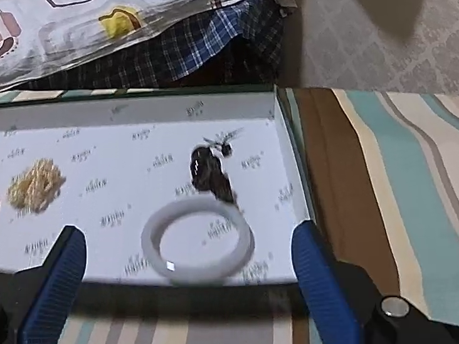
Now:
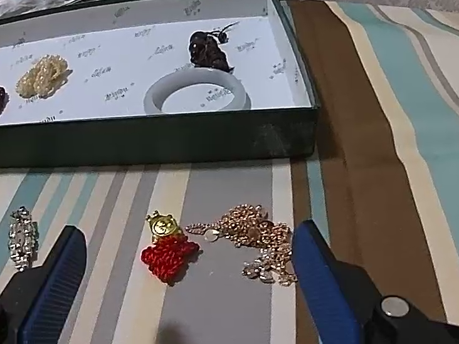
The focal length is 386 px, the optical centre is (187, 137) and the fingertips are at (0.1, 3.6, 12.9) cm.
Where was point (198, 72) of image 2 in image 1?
[200, 199]
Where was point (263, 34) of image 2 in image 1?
[269, 145]
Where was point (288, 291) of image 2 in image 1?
out of view
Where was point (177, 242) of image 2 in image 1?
out of view
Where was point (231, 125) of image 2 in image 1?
[235, 294]
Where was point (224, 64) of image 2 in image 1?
[228, 192]
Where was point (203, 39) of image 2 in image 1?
[205, 157]
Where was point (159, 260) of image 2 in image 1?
out of view
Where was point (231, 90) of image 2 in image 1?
[234, 225]
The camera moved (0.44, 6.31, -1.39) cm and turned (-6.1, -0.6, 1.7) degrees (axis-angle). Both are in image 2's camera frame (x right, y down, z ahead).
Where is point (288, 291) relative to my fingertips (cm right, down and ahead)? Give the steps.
Same point in image 1: out of view, so can't triangulate
Depth by eye ≈ 15.0 cm
Right of the camera ≈ 4.3 cm
Down from the camera ≈ 6.5 cm
From the fingertips = (right, down, depth) - fingertips = (4.3, 6.5, 15.0) - (0.1, 3.6, 12.9) = (4.2, 2.9, 2.1) cm
Between the fingers? no
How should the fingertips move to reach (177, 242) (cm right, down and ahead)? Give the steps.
Same point in image 1: out of view, so can't triangulate
Depth by eye ≈ 16.9 cm
Right of the camera = (x - centre x) × depth / focal length = (177 - 187) × 16.9 / 386 = -0.4 cm
Down from the camera = (y - centre y) × depth / focal length = (242 - 137) × 16.9 / 386 = 4.6 cm
From the fingertips = (right, down, depth) - fingertips = (-0.4, 4.6, 16.9) - (0.1, 3.6, 12.9) = (-0.5, 1.0, 4.0) cm
Between the fingers? no
